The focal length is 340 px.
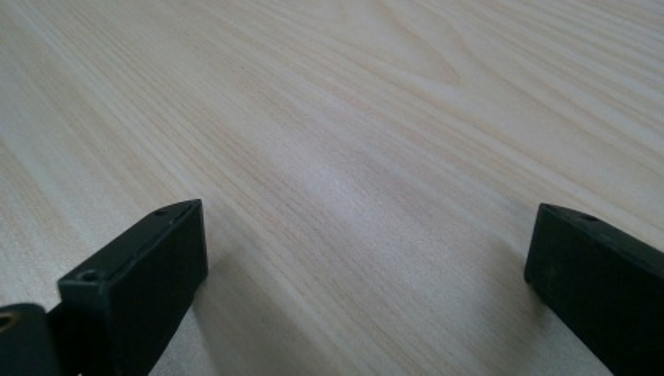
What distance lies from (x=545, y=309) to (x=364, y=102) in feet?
0.29

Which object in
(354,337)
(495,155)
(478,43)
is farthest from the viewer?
(478,43)

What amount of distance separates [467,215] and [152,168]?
0.10 metres

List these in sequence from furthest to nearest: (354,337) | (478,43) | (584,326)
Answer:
(478,43) → (354,337) → (584,326)

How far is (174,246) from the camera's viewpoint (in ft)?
0.21

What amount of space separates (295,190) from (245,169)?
0.02 meters

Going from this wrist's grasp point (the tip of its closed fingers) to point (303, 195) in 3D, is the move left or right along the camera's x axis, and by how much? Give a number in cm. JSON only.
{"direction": "left", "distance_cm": 1.8}

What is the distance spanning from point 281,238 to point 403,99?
0.226ft

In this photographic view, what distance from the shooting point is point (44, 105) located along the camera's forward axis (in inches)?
4.97

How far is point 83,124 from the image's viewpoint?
0.400 ft

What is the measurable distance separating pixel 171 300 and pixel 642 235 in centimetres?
13.2

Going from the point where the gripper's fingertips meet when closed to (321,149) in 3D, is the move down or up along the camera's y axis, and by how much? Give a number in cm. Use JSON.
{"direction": "up", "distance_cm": 2.0}

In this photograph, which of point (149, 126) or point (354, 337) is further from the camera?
point (149, 126)

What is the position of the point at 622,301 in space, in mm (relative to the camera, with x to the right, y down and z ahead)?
(53, 21, 61)

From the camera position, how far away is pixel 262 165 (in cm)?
11.4

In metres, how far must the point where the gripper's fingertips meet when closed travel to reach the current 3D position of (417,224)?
0.02

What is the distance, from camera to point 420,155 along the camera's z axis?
116mm

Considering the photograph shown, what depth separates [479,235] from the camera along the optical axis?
103 millimetres

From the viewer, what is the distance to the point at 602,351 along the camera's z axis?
0.07m

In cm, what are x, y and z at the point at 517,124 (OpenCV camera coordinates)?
(6.7, -2.3, 12.3)

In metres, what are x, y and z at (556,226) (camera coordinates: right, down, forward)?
(0.050, 0.009, 0.076)

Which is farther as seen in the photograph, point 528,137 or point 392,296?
point 528,137

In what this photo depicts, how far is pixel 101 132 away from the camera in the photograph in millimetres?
120

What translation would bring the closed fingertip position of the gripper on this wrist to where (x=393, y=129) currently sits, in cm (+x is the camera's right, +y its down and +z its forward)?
(1.3, -2.7, 0.9)

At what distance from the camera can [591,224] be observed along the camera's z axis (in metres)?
0.07

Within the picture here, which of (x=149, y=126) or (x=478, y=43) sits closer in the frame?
(x=149, y=126)
